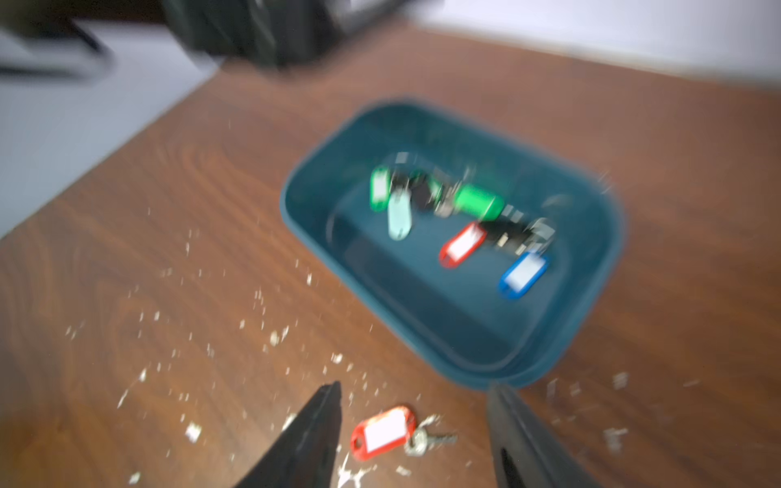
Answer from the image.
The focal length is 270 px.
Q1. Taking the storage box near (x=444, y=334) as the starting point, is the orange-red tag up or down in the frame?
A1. down

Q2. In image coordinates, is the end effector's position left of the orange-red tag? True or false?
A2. false

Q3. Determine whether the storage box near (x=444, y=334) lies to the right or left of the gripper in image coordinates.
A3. right

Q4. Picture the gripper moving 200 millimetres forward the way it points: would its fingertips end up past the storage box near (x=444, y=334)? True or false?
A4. true

